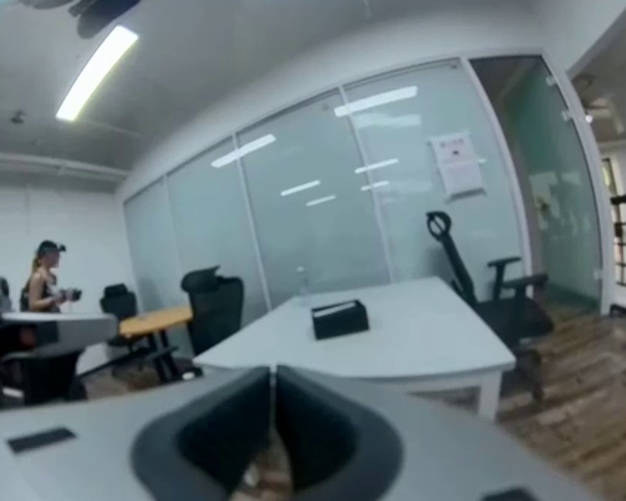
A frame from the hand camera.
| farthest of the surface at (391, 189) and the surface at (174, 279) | surface at (174, 279) |
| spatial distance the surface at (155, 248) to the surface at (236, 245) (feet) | 4.5 |
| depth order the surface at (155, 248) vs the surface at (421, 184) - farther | surface at (155, 248) |
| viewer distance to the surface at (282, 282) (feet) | 6.4 |
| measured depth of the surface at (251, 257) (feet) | 6.7 |
